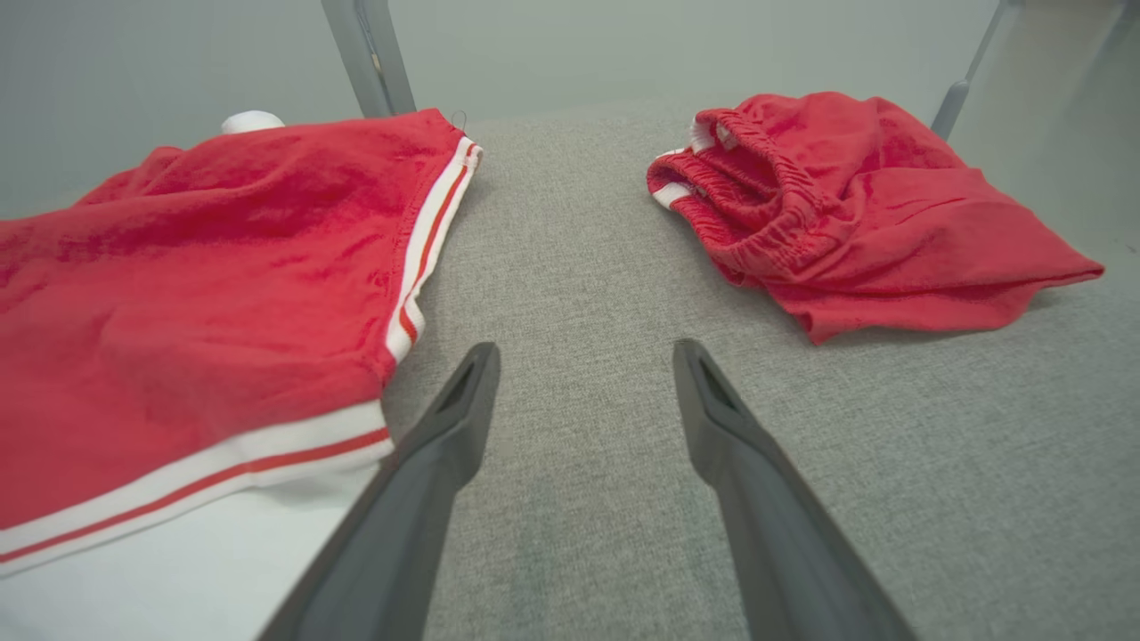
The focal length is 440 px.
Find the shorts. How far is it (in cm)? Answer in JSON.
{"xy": [854, 215], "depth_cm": 17.2}
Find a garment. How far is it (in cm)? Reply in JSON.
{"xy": [179, 295], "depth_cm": 19.6}
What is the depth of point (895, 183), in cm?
20.1
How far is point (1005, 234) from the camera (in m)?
0.178
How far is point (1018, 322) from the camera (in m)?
0.186
